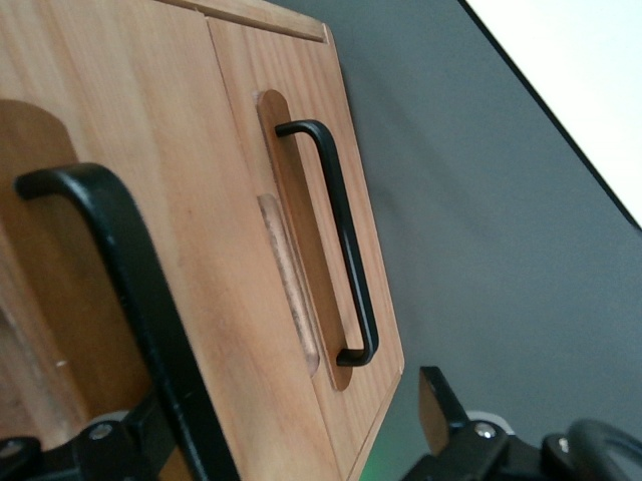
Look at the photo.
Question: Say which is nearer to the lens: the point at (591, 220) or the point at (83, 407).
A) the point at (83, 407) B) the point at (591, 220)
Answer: A

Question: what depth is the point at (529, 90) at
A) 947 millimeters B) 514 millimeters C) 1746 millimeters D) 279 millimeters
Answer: D

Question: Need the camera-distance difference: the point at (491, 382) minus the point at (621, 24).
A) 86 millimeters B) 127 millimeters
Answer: B

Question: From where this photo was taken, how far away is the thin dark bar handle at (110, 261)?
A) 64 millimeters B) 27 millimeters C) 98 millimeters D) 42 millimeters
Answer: C

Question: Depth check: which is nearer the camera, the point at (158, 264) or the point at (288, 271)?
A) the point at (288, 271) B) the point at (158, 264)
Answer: B

